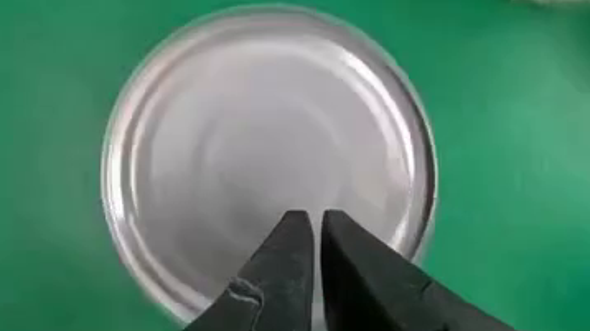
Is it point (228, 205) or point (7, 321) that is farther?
point (7, 321)

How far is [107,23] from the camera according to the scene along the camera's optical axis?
6.76 inches

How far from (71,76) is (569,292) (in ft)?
0.622

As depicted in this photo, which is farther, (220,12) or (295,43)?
(220,12)

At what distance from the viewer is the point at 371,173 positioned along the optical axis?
14.3 cm

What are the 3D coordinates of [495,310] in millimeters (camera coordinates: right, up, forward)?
(70, -51, 191)

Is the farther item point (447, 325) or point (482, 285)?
point (482, 285)

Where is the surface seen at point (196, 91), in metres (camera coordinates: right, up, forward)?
(-0.025, 0.019, 0.135)

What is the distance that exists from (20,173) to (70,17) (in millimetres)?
53

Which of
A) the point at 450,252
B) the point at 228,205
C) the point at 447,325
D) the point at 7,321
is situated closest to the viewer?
the point at 447,325

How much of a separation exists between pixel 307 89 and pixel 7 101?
0.323ft

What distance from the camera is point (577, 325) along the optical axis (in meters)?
0.196

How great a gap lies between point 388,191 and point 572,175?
0.317ft

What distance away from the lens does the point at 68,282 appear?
0.540 feet

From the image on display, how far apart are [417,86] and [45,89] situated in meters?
0.127

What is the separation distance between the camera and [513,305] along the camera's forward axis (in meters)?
0.193

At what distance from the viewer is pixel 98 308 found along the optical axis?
16.6 cm

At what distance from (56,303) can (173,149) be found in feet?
0.231

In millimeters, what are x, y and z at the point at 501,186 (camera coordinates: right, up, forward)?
(74, -8, 195)

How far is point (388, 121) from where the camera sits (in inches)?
5.66

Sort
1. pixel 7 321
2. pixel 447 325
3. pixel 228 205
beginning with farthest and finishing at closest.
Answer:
pixel 7 321 > pixel 228 205 > pixel 447 325

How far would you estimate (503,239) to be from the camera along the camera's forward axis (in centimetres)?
19.3

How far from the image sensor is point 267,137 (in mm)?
139
